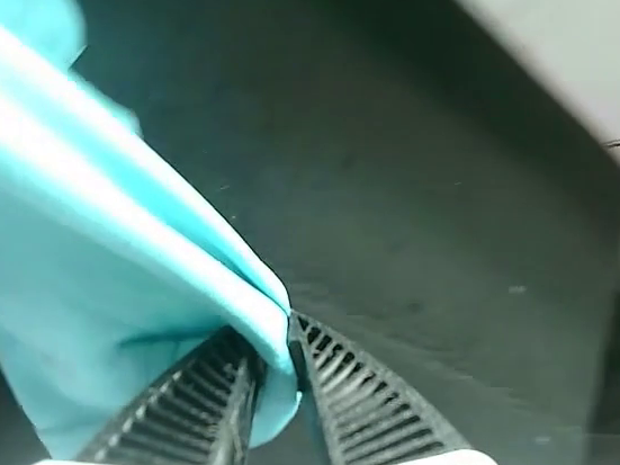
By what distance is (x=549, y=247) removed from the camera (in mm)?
465

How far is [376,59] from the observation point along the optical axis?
392mm

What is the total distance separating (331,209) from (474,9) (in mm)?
228

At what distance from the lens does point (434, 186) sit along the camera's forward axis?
41.0 centimetres

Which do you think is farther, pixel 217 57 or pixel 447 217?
pixel 447 217

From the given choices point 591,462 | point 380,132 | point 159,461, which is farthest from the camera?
point 591,462

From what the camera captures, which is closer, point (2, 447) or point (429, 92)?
point (2, 447)

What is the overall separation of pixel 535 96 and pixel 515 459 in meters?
0.317

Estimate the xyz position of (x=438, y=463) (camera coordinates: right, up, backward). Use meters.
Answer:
(0.020, -0.035, -0.078)

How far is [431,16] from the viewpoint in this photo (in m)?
0.421

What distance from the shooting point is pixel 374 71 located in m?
0.391

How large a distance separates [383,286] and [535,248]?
167 millimetres

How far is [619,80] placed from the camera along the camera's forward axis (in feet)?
1.743

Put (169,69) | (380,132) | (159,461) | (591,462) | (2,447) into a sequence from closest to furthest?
(159,461) < (2,447) < (169,69) < (380,132) < (591,462)

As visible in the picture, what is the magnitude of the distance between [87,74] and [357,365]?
26.2 cm

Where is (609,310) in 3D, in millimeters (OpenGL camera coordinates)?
(288, -75, -496)

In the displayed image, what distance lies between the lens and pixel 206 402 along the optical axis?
0.309ft

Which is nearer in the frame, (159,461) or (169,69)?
(159,461)

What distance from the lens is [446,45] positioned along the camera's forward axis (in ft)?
1.399

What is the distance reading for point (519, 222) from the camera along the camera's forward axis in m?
0.450

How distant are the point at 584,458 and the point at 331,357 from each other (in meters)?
0.469

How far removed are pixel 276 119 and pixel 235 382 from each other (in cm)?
27.0

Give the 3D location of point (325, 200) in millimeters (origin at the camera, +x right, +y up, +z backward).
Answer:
(11, 22, -361)
